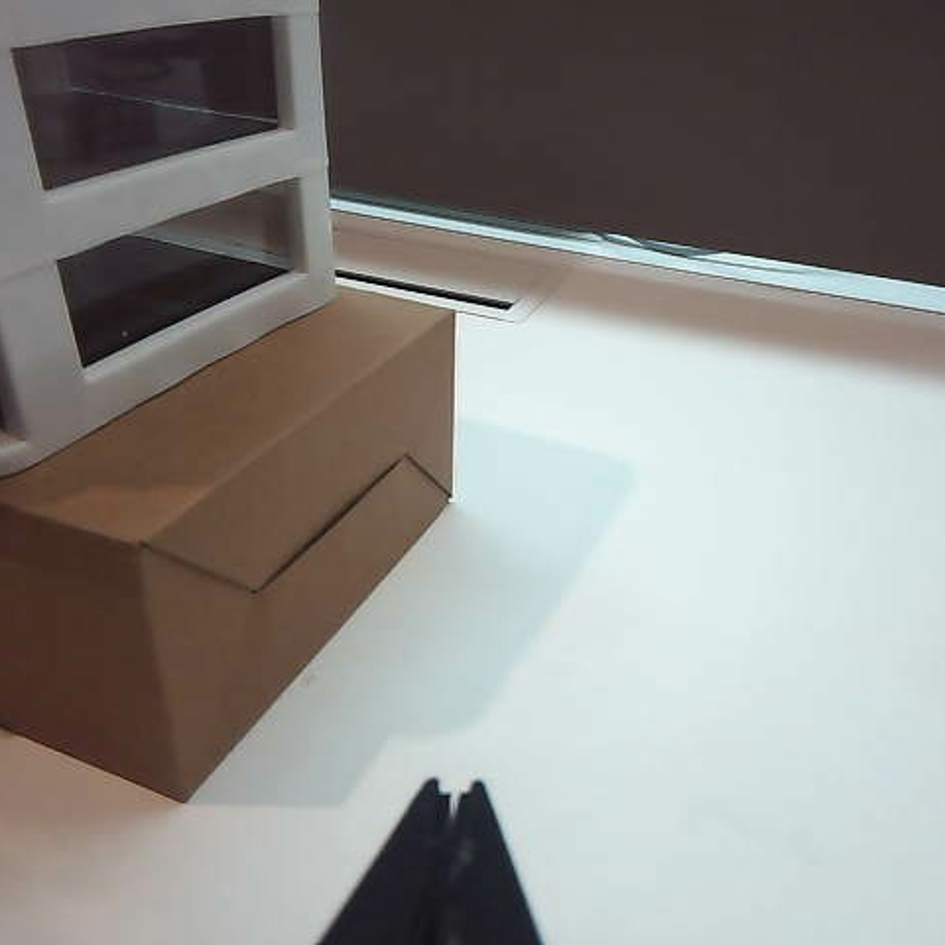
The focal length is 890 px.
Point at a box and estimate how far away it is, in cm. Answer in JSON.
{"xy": [117, 601], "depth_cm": 22.1}
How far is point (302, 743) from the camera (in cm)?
27.6
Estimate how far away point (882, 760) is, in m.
0.28
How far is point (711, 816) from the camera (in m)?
0.26
